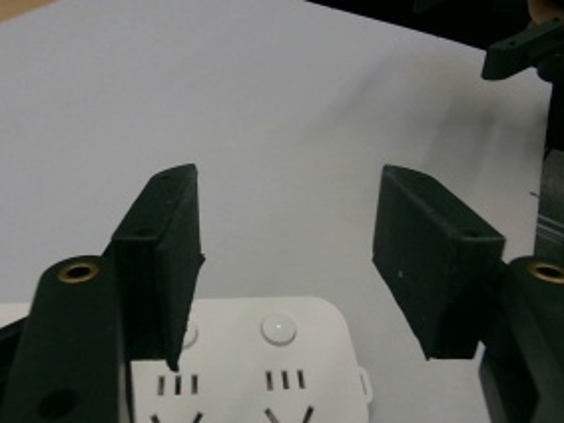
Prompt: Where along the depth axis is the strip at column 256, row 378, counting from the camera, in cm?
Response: 17.2 centimetres

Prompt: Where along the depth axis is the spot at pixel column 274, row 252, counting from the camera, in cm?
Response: 25.6 centimetres

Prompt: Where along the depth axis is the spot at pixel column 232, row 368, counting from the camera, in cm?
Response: 17.4 centimetres

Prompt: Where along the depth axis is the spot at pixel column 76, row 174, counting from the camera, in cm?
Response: 28.5 centimetres

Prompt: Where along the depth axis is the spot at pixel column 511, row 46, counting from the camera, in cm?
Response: 24.1 centimetres

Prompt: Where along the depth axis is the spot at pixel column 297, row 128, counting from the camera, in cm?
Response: 34.7 centimetres

